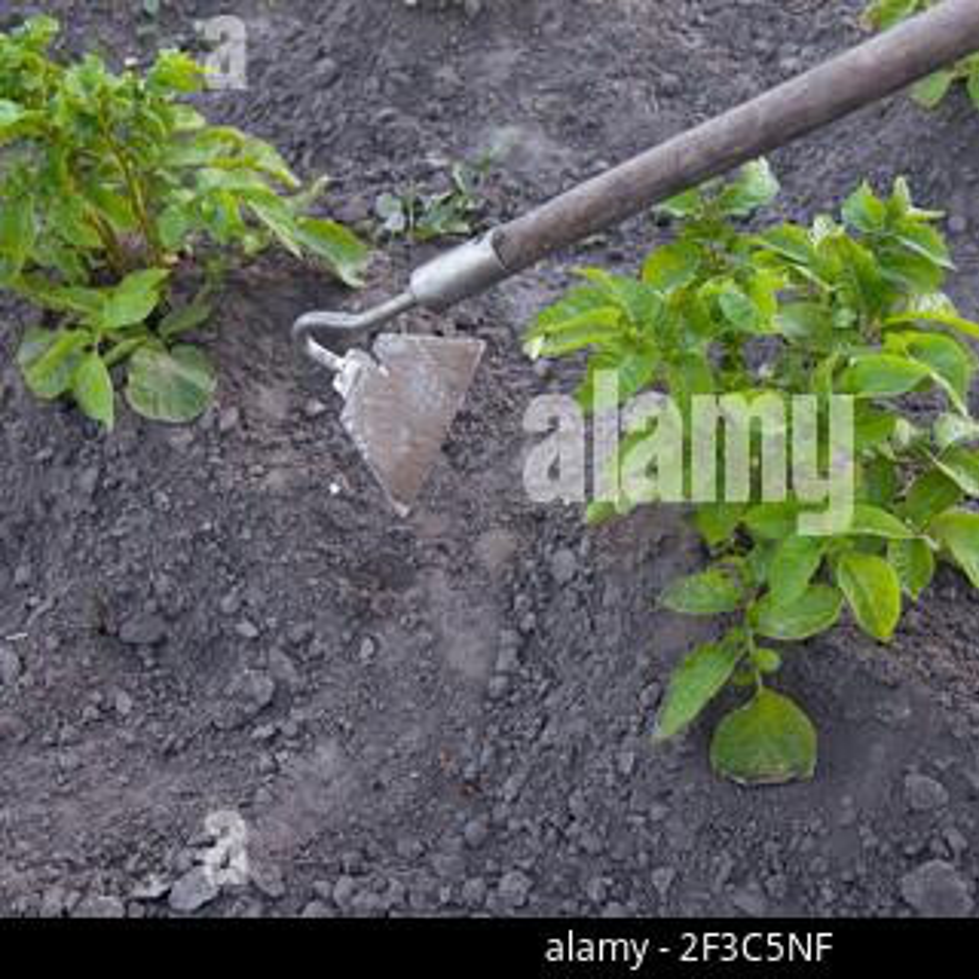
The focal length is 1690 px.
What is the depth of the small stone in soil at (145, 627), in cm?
272.3
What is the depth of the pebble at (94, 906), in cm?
238.5
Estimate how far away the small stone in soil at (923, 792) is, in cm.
233.2
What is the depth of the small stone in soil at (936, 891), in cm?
227.5
